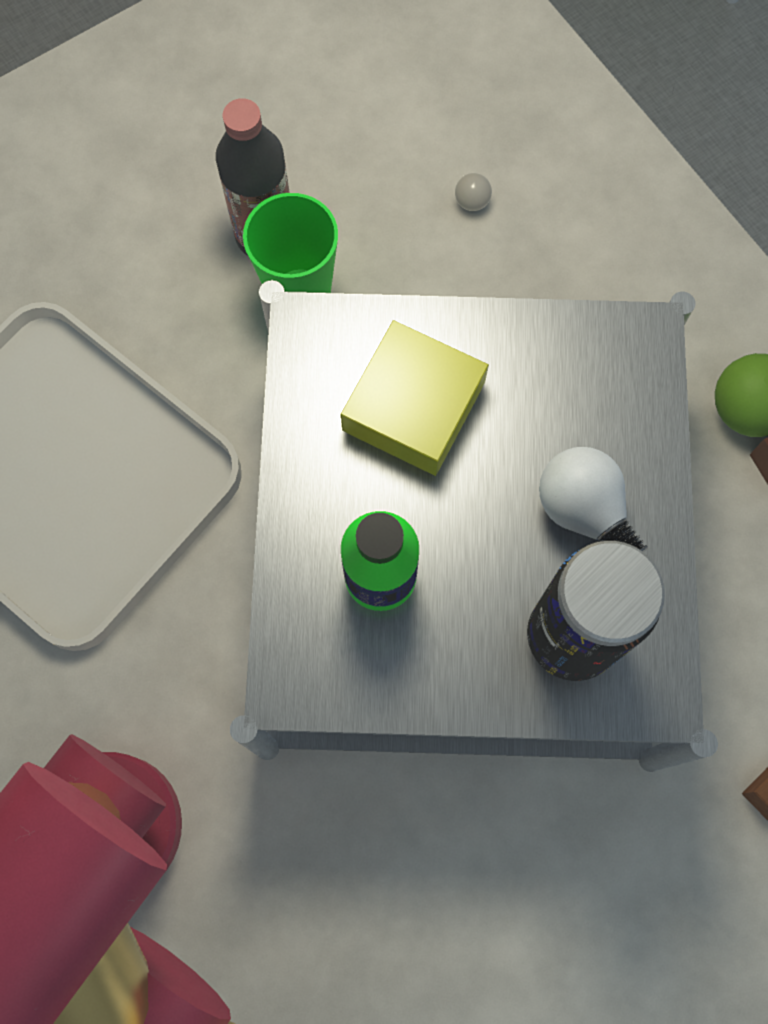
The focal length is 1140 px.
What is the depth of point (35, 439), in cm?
101.5
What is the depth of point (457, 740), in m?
0.935
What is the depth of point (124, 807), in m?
0.788
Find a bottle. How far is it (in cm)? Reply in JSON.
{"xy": [248, 163], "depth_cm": 93.0}
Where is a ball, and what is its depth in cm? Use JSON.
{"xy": [473, 191], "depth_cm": 105.1}
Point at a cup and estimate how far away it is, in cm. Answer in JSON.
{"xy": [293, 242], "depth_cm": 102.1}
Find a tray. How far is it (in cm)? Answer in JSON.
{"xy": [94, 478], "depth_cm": 100.5}
